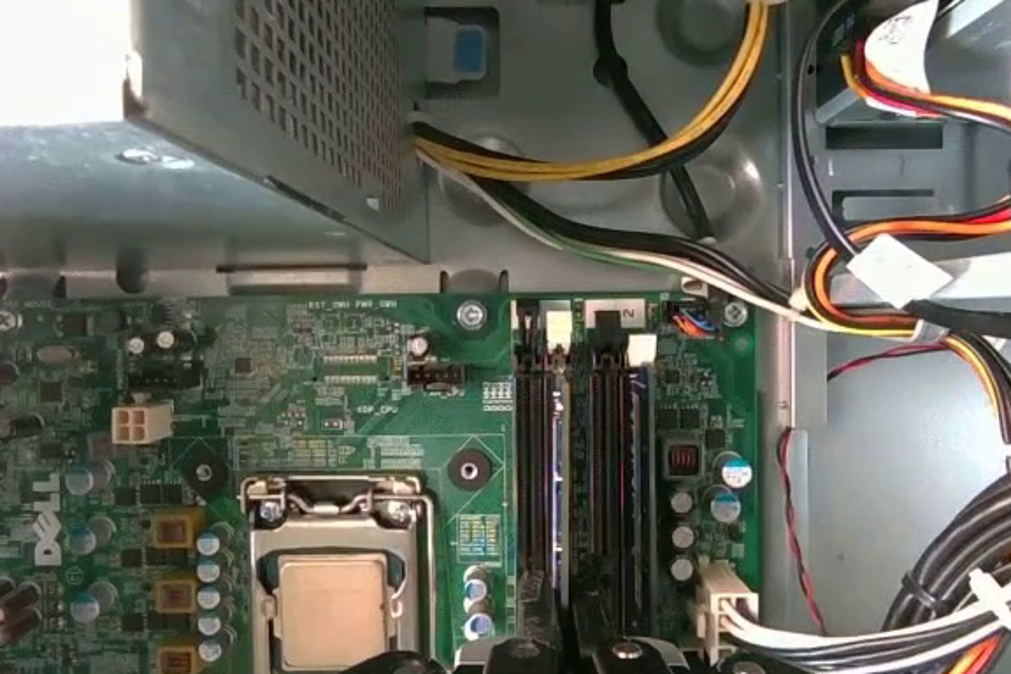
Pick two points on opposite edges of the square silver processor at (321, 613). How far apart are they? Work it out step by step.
Actual size ≈ 3.0 cm
Opposite edges: (277, 614), (386, 612)
Apparent size = sqrt((386 - 277)^2 + (614 - 612)^2) = 109 px
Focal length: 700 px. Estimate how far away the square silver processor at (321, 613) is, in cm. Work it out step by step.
Distance = focal length * actual size / apparent size = 700 * 3.0 / 109 = 19.3 cm
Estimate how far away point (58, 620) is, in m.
0.196
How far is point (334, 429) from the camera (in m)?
0.195
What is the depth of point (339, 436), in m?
0.195
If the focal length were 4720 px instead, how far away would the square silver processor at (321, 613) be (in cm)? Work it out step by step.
Distance = focal length * actual size / apparent size = 4720 * 3.0 / 109 = 129.9 cm
